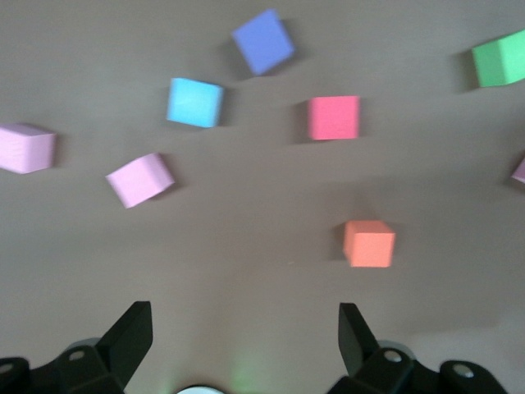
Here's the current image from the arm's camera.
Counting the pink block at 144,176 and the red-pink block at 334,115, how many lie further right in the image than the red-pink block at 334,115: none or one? none
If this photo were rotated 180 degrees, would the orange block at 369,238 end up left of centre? yes
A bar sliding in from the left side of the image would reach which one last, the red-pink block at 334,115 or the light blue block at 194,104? the red-pink block
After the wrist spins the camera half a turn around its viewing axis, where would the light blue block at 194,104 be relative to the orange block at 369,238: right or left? right
